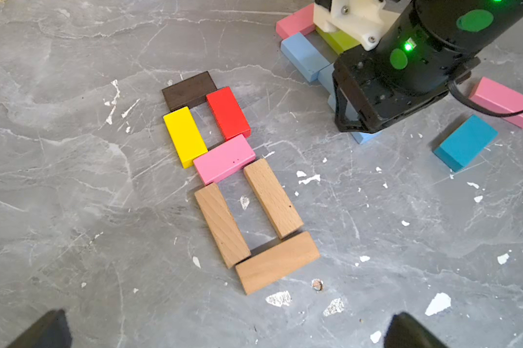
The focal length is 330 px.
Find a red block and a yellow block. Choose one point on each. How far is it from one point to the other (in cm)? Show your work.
Red block: at (226, 111), depth ≈ 36.3 cm
Yellow block: at (181, 125), depth ≈ 35.8 cm
Offset across the image ≈ 5.2 cm
Depth offset = 36.3 − 35.8 = 0.5 cm
Total distance = √(offset across the image² + depth offset²) = √(5.2² + 0.5²) = 5.2 cm
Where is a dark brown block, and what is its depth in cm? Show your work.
Pixel: (187, 92)
Opposite edges: (166, 102), (214, 83)
Size in the image = √((214 − 166)² + (102 − 83)²) = 52 px
True size ≈ 5.9 cm
Distance from the camera = focal length × true size ÷ size in the image = 330 × 5.9 ÷ 52 = 37.4 cm
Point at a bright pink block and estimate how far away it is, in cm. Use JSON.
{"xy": [298, 24], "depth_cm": 41.1}
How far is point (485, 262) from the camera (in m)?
0.295
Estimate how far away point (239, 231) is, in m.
0.318
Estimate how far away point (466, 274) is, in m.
0.292
